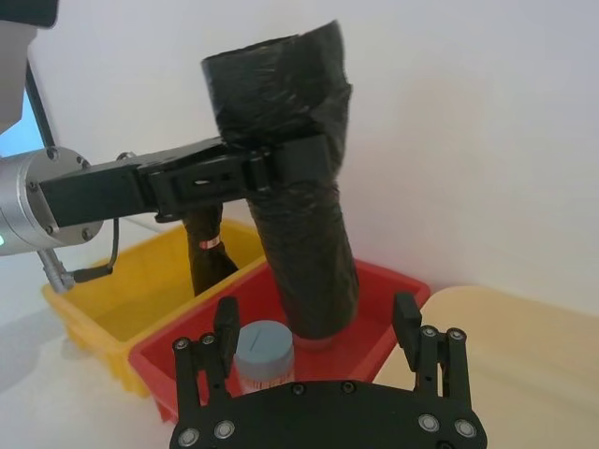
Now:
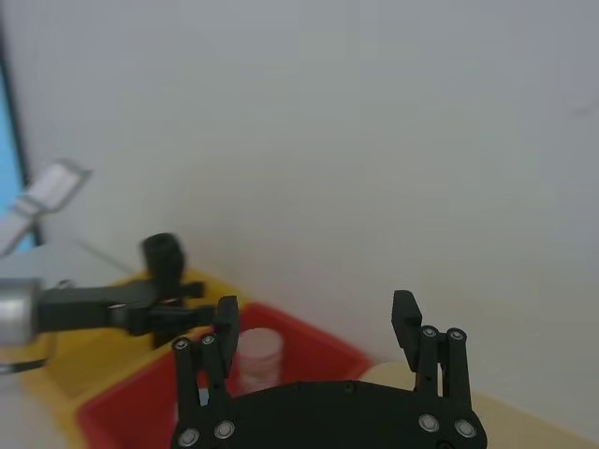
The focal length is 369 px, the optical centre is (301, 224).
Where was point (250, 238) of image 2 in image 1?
hidden
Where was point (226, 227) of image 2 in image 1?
hidden
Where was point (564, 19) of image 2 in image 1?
out of view
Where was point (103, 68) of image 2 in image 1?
[114, 20]
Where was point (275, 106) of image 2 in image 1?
[302, 19]
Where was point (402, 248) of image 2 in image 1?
[460, 157]
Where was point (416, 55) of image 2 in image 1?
out of view
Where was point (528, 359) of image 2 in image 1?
out of view
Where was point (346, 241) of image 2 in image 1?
[394, 161]
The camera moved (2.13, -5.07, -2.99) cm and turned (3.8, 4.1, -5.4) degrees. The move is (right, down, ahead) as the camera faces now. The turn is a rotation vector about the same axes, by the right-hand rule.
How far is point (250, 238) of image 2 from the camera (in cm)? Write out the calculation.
In image 1: hidden, so can't triangulate
Depth ≈ 49.8 cm
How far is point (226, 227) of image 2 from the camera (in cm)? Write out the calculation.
In image 1: hidden, so can't triangulate
Depth ≈ 51.9 cm
